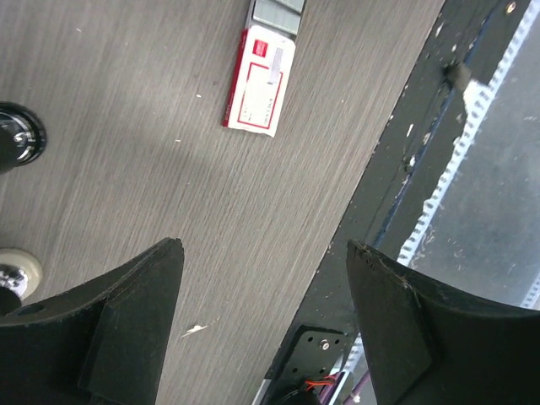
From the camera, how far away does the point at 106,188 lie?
0.741 feet

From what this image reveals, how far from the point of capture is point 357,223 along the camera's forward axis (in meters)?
0.34

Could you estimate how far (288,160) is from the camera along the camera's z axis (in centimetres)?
28.1

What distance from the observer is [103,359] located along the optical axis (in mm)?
76

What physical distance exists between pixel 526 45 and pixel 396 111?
18.9cm

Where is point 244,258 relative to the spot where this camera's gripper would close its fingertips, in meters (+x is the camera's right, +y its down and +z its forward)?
(-0.020, 0.030, 0.143)

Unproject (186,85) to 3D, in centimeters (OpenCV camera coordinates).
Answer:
(-5.8, -8.2, 22.7)

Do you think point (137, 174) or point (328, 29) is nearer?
point (137, 174)

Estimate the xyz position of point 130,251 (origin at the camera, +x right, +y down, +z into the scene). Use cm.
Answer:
(-10.5, 3.6, 24.7)

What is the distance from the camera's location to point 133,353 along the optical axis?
0.305 ft

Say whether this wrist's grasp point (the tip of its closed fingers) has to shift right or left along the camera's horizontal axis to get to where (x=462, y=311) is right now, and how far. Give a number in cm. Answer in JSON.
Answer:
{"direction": "right", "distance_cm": 4.2}

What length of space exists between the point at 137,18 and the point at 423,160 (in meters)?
0.29

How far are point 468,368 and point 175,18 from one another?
0.23m

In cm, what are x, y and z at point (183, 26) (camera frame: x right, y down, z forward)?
(-5.7, -11.6, 21.5)

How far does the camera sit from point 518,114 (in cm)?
39.4

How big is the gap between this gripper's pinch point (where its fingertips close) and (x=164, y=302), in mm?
49

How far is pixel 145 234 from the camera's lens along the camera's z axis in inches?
9.75

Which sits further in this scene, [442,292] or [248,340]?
[248,340]

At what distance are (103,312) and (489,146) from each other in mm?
444

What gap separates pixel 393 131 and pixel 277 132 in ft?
0.41

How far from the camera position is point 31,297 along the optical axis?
0.744ft

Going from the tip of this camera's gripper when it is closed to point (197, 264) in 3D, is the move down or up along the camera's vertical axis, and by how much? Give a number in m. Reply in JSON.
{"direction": "down", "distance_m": 0.032}

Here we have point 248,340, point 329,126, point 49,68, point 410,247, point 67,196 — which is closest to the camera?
point 49,68

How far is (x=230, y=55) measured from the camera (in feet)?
0.77

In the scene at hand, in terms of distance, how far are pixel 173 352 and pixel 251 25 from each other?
27.2 cm

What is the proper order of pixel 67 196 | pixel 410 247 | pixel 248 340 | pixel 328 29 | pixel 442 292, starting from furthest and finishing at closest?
pixel 410 247 → pixel 248 340 → pixel 328 29 → pixel 67 196 → pixel 442 292

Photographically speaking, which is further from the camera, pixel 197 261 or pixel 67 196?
pixel 197 261
